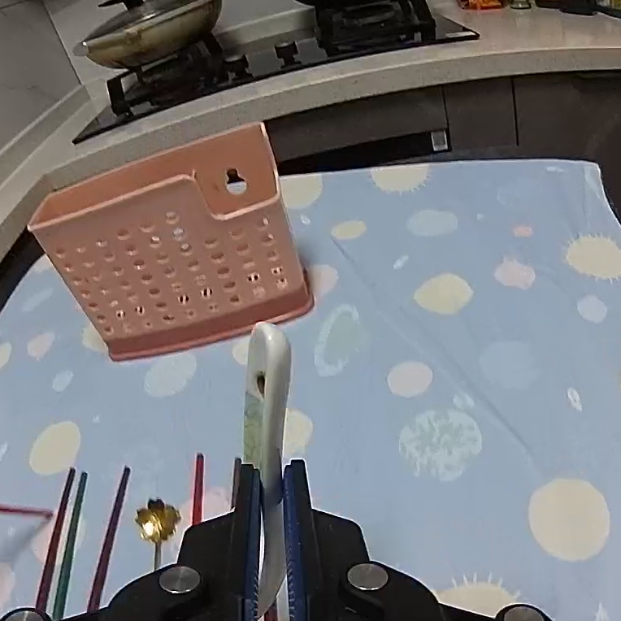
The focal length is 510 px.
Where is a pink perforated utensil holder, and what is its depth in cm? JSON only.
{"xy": [176, 251], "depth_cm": 35.1}
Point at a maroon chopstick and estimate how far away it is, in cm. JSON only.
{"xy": [108, 541], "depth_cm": 30.0}
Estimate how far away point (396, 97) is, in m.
0.68
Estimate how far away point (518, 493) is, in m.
0.25
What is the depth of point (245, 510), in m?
0.10
